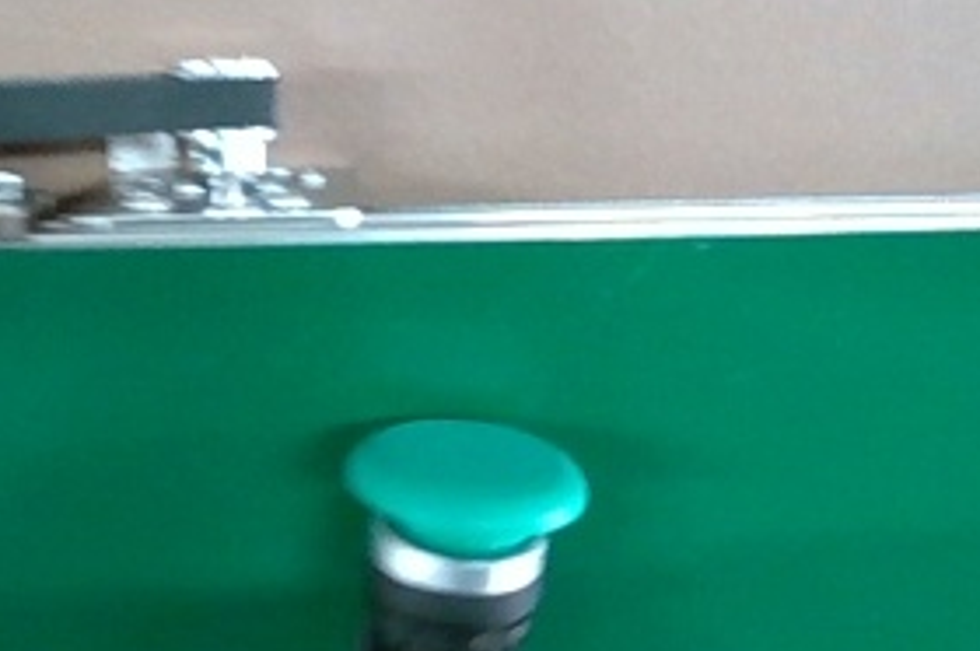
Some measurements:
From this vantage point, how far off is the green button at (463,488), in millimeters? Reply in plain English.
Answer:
In this image, the depth of the green button at (463,488) is roughly 225 mm.
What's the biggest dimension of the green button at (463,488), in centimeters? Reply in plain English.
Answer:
Measured along its longest side, the green button at (463,488) is about 4.0 cm.
